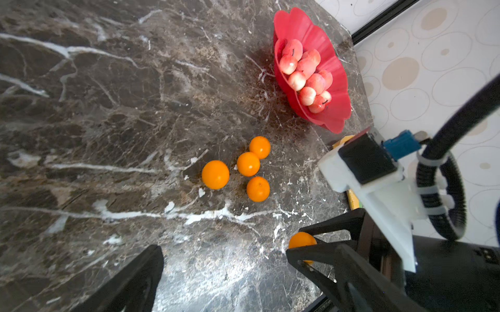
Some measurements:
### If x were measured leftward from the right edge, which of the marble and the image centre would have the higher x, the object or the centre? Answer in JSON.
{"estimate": "the object"}

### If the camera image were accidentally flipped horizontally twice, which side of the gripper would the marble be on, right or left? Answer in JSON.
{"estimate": "left"}

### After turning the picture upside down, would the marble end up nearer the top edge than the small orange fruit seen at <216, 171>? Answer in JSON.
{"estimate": "no"}

